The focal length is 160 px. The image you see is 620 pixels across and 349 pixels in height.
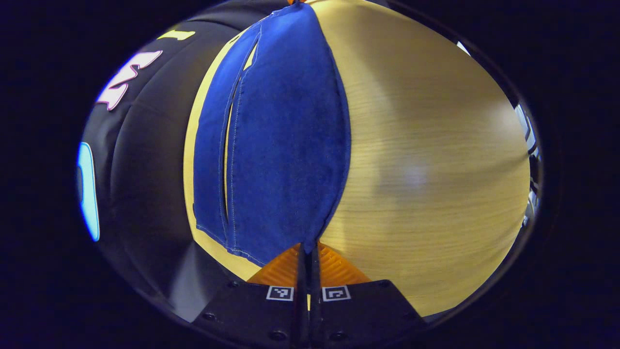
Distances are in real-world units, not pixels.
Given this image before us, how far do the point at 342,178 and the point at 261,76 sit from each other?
17.2cm

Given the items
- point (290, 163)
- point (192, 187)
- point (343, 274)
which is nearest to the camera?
point (343, 274)

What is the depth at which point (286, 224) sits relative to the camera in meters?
0.142

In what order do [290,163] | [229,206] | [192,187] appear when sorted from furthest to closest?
[192,187], [229,206], [290,163]

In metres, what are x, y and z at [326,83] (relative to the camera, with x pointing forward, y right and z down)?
(0.112, 0.015, -0.092)

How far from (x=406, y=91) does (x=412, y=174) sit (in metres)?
0.072

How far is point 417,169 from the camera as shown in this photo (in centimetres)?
8.7

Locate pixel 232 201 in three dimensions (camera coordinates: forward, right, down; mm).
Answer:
(186, -103, 38)

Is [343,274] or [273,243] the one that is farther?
[273,243]

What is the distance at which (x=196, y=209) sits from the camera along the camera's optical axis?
271 mm

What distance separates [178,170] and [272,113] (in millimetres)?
412

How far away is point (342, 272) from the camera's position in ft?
0.267

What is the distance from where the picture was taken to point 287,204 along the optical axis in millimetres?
140

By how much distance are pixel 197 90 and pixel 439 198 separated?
60.6 centimetres

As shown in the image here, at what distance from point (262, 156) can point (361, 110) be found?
0.346 feet

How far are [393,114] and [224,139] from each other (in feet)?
0.688

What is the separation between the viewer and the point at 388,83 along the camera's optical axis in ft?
0.294

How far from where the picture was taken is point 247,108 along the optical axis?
162 millimetres

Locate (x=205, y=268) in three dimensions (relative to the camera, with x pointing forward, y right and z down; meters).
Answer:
(0.302, -0.308, 0.309)

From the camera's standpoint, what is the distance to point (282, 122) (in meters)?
0.137

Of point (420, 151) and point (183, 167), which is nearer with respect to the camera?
point (420, 151)

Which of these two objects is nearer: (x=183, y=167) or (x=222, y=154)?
(x=222, y=154)

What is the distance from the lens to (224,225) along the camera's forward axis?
0.205 m
